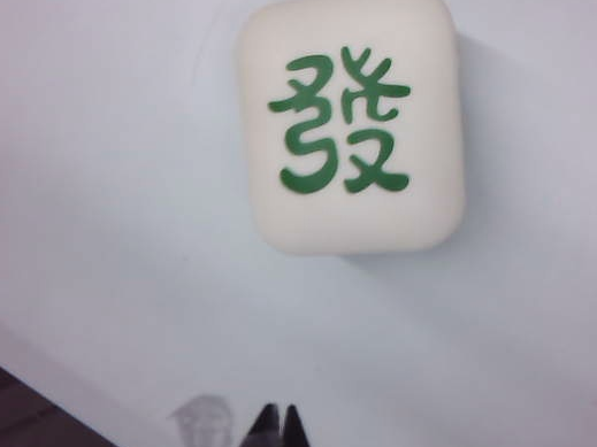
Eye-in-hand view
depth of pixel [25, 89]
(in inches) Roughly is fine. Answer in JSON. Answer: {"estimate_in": 12}
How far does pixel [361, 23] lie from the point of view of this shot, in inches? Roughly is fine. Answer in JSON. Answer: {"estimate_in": 7}
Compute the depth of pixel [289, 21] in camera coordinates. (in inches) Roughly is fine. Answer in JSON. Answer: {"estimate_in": 8}
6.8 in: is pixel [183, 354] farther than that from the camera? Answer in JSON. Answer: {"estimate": true}
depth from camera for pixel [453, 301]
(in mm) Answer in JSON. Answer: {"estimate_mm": 249}
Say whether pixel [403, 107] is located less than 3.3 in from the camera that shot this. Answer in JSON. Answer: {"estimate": false}
